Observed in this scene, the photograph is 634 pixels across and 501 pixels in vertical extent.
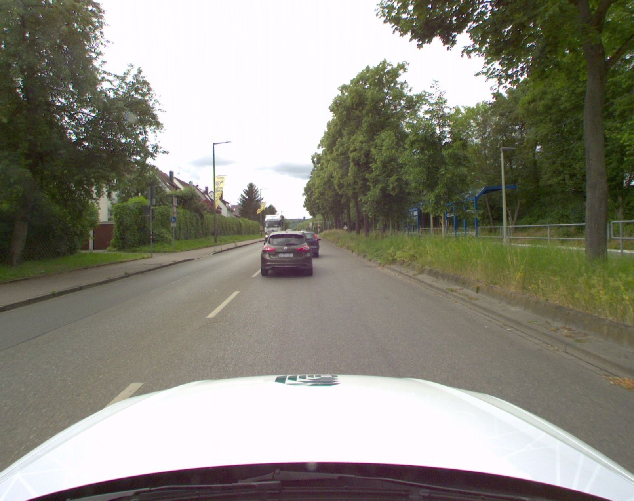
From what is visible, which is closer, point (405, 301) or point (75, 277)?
point (405, 301)

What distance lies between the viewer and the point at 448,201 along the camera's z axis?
1442 cm

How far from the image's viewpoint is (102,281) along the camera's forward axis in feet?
40.4

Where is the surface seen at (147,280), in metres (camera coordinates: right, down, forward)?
(-5.69, 0.99, 12.69)

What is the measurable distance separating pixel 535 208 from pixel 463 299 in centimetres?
3309

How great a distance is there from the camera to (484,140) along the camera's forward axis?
120 feet

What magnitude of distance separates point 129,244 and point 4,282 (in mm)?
17014

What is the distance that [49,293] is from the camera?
9897 mm

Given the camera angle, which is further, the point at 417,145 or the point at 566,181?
the point at 566,181

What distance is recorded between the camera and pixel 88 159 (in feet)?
49.1

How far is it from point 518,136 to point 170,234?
30.2 m

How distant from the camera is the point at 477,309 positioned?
293 inches

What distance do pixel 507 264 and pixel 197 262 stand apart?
52.8 ft

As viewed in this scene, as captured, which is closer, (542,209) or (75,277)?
(75,277)

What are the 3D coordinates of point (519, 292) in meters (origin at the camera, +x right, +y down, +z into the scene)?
(3.64, 0.73, 7.16)

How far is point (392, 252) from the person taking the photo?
1570 cm

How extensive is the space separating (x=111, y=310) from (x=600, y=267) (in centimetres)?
887

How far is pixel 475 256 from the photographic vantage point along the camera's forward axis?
930cm

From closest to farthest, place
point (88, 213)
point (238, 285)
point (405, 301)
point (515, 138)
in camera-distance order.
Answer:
point (405, 301)
point (238, 285)
point (88, 213)
point (515, 138)

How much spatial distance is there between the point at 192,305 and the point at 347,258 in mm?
14141

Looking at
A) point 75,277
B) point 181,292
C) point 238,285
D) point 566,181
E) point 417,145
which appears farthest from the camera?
point 566,181

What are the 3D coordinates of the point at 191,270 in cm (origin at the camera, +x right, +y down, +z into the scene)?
(-534, 81, 1609)

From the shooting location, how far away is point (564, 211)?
3158 cm
